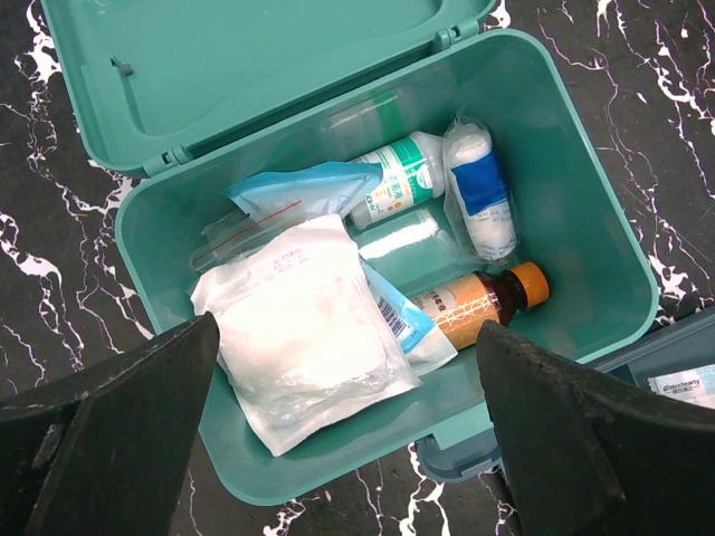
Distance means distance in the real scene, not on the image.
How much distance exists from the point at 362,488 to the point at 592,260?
219 millimetres

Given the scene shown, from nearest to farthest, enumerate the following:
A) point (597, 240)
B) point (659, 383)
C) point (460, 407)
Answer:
point (460, 407) → point (597, 240) → point (659, 383)

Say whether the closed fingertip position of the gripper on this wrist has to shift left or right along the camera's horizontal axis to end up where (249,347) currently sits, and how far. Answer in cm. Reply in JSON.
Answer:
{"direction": "left", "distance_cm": 4.8}

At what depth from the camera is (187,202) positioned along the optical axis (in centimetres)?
23.4

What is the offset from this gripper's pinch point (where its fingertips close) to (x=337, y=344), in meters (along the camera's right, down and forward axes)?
(-0.004, 0.018, 0.074)

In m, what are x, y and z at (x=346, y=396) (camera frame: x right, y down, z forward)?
(-0.001, 0.067, 0.233)

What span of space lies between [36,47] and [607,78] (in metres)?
0.43

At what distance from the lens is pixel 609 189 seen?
19.9cm

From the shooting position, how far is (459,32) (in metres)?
0.20

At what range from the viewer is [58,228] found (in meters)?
0.32

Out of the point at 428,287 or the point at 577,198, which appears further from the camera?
the point at 428,287

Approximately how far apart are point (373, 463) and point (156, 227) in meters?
0.22

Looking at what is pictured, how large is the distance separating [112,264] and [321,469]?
0.22 meters

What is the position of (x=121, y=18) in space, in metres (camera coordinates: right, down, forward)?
(-0.132, -0.146, 0.251)

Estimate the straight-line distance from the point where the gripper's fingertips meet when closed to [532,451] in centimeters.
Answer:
6.9

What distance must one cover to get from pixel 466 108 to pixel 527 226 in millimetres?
85

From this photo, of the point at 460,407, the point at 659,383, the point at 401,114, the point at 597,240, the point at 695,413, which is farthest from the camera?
the point at 659,383

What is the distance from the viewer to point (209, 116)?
0.708ft

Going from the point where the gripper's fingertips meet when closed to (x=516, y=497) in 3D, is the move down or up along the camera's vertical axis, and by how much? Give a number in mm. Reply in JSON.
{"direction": "down", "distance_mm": 40}

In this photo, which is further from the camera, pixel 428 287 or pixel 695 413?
pixel 428 287

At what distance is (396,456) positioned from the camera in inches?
12.50

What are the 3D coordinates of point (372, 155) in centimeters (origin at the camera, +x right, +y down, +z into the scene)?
(1.5, -7.4, 28.3)

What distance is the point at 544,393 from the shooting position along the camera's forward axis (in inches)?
3.76

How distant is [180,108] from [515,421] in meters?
0.22

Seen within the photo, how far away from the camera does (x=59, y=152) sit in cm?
32.1

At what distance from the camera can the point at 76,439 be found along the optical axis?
2.95 inches
